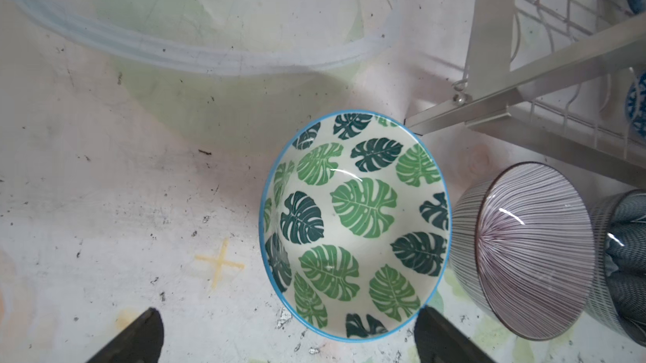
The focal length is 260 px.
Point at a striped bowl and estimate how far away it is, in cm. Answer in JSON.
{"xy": [521, 250], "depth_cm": 22.0}
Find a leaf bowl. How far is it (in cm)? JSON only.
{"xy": [356, 216], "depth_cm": 19.8}
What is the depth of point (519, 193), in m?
0.206
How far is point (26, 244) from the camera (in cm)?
15.4
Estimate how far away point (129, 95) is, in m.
0.173
